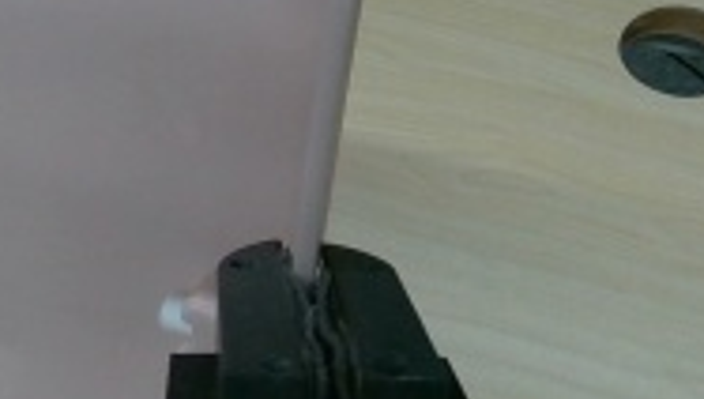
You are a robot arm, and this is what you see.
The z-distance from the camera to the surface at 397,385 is 8 cm.
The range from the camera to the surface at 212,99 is 13 cm.
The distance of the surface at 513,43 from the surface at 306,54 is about 28 cm.
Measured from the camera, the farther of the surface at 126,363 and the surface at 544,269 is the surface at 544,269.
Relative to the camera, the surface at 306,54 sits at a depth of 12 cm.
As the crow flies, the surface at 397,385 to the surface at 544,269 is 26 cm.
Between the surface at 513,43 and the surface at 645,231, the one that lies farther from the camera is the surface at 513,43.
